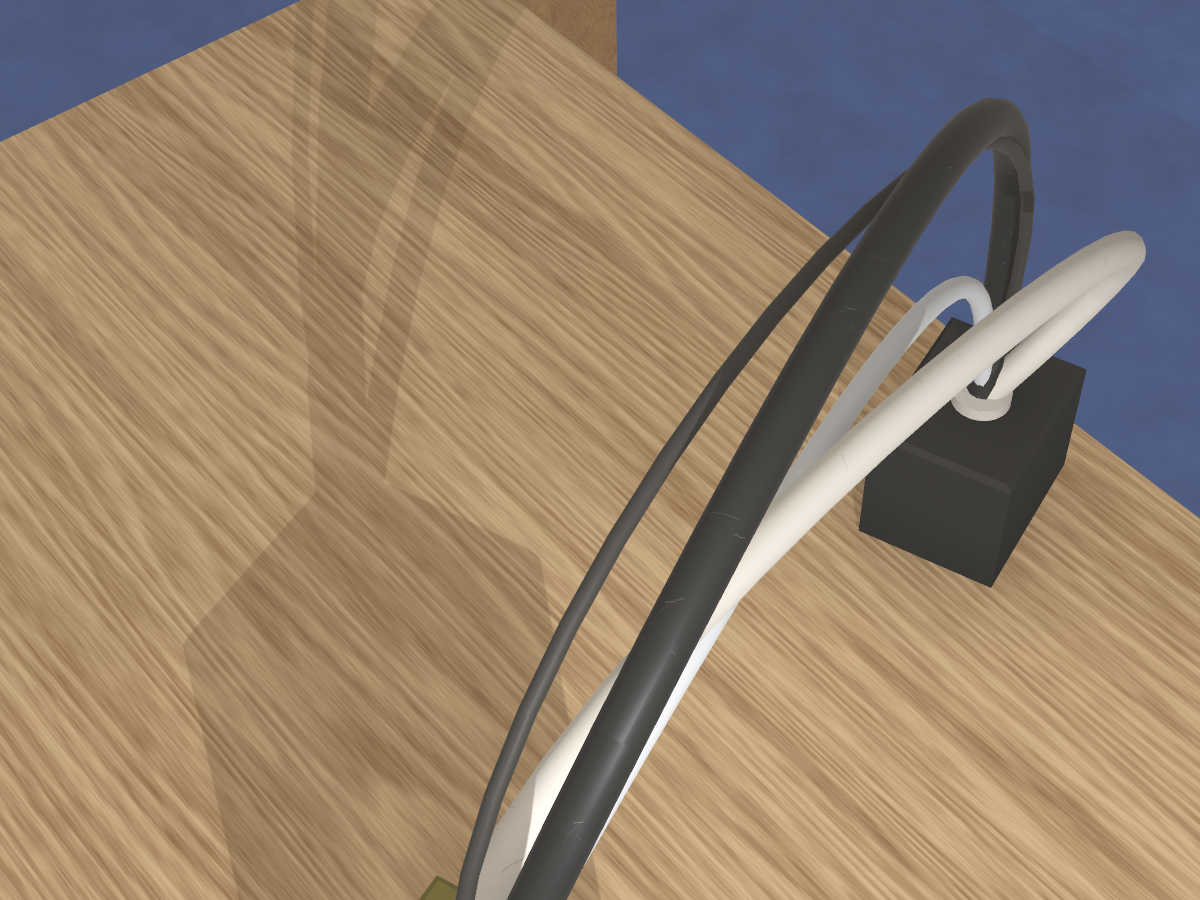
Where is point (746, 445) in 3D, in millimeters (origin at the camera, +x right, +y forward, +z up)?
(31, 441, 1)

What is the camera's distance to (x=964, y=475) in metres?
0.751

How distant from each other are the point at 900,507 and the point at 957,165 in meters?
0.280

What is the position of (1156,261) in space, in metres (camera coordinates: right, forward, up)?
(0.496, 1.859, 0.168)

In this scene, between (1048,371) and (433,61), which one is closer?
(1048,371)

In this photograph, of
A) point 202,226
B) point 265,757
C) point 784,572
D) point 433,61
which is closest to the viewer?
point 265,757

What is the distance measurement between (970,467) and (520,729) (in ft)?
1.112

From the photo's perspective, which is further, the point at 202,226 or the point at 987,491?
the point at 202,226

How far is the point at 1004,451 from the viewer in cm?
75.6

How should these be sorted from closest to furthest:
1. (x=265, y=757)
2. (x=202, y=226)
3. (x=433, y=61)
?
(x=265, y=757) → (x=202, y=226) → (x=433, y=61)

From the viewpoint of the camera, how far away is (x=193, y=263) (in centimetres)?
91.2

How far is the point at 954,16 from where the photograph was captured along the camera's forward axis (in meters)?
2.097

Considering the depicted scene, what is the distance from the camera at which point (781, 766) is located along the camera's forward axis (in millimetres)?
737

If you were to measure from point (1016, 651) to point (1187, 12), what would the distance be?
1489 millimetres

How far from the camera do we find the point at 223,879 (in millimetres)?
710

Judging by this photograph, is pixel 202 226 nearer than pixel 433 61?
Yes

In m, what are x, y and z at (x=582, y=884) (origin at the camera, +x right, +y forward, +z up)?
(-0.006, 0.707, -0.147)

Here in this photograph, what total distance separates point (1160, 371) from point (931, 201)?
1331 millimetres

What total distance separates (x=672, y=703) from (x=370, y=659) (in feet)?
0.947

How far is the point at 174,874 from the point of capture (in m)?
0.712

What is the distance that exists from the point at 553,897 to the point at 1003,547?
14.70 inches

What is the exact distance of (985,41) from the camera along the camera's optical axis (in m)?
2.069

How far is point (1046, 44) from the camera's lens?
2.065 meters
